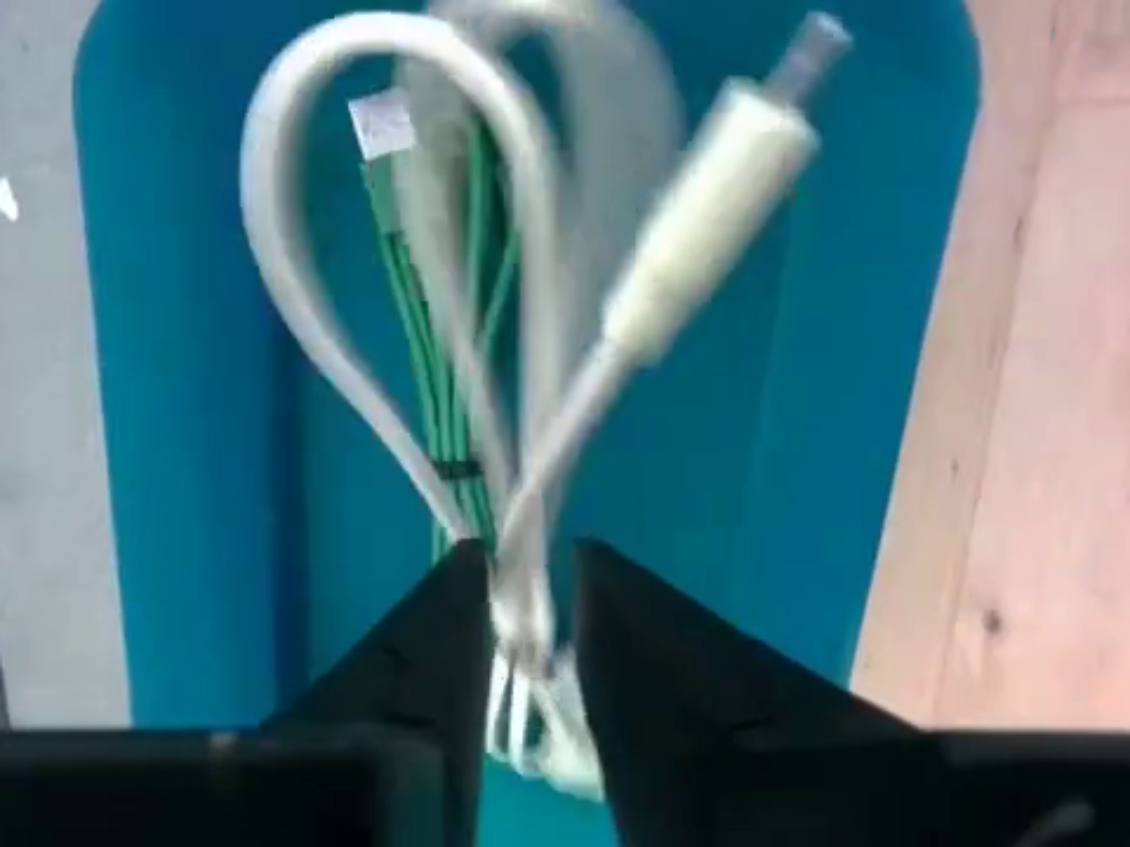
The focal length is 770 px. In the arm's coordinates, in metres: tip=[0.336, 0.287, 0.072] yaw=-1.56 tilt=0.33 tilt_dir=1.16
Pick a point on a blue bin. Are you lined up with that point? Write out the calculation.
Blue bin: at (733, 481)
Going straight down, the gripper lands at: (592, 450)
Error right in the image: about 0.031 m
Error up in the image: about -0.005 m
Image right, in the arm's axes = (cos(yaw), sin(yaw)) = (cos(-1.56), sin(-1.56)) = (0.011, -1.000)
Image up, in the arm's axes = (-sin(yaw), cos(yaw)) = (1.000, 0.011)
Move = error right * image right + error up * image up = 0.031 * (0.011, -1.000) + (-0.005) * (1.000, 0.011) = (-0.005, -0.031) m
New position = tip + move = (0.336, 0.287) + (-0.005, -0.031) = (0.331, 0.256) m
Distance to move = sqrt((-0.005)^2 + (-0.031)^2) = 0.031 m
Lined up (within 0.02 m)? 0.031 >= 0.02, so no
